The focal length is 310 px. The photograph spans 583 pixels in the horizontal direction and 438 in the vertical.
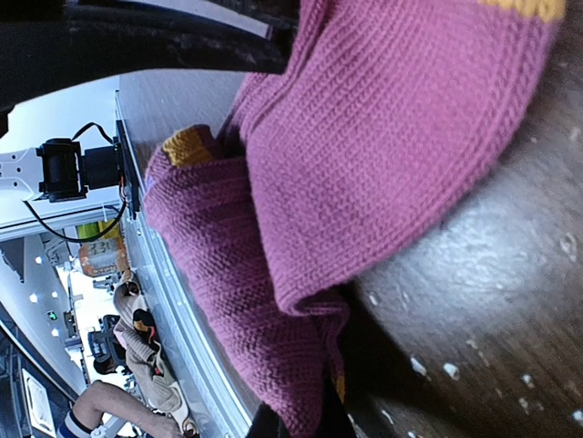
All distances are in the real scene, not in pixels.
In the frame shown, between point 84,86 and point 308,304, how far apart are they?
2.148ft

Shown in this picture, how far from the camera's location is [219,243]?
0.076 metres

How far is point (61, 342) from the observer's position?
2975 mm

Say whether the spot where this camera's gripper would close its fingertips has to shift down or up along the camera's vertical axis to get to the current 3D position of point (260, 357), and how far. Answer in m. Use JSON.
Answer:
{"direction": "up", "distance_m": 0.021}

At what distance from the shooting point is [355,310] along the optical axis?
0.076 metres

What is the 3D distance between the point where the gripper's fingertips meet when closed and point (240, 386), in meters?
0.105

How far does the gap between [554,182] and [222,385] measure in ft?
0.794

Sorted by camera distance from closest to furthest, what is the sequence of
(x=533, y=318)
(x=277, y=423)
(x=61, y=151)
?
(x=533, y=318) < (x=277, y=423) < (x=61, y=151)

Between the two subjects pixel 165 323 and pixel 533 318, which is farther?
pixel 165 323

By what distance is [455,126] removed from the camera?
0.040 meters

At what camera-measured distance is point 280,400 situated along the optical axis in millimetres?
62

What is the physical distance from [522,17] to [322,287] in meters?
0.060

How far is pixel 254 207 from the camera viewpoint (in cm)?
8.0

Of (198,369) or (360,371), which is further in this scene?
(198,369)

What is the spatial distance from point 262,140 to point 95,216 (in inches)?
29.72

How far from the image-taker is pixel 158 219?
0.273 feet

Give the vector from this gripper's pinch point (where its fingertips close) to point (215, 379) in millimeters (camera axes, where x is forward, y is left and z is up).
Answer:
(132, 68, -78)

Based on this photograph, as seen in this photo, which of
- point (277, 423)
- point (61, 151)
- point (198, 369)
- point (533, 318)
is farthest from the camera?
point (61, 151)

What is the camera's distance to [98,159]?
38.2 centimetres

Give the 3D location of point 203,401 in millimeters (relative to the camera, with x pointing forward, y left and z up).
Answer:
(282, 99, -198)

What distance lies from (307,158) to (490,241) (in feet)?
0.129

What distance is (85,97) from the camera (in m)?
0.497

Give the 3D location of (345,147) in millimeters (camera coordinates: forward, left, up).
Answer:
(56, -9, 13)

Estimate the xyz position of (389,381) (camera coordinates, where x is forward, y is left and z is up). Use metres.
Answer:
(0.070, -0.024, -0.043)

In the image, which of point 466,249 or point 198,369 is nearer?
point 466,249

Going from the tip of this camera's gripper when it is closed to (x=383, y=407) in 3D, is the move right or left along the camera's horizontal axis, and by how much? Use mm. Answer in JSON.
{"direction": "right", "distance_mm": 23}

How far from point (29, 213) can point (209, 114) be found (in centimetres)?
71.4
